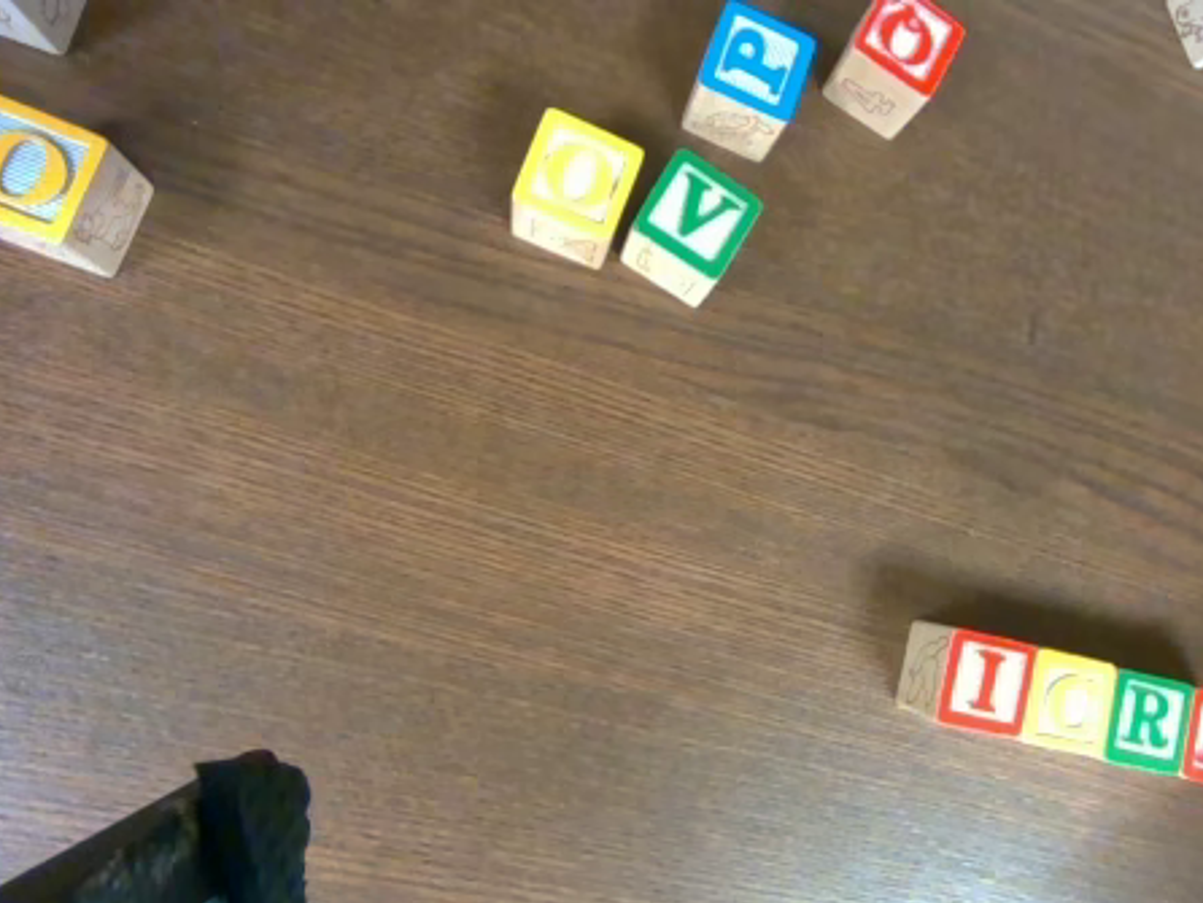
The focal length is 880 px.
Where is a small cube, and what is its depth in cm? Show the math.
Location: (745, 98)
Opposite edges: (704, 65), (800, 103)
Apparent size = sqrt((800 - 704)^2 + (103 - 65)^2) = 103 px
Physical size: about 3.1 cm
Depth = focal length * physical size / apparent size = 880 * 3.1 / 103 = 26.5 cm
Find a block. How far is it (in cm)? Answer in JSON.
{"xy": [31, 176], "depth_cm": 21.6}
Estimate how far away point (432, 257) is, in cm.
26.8
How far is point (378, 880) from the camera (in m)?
0.253
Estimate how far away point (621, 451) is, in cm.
27.8
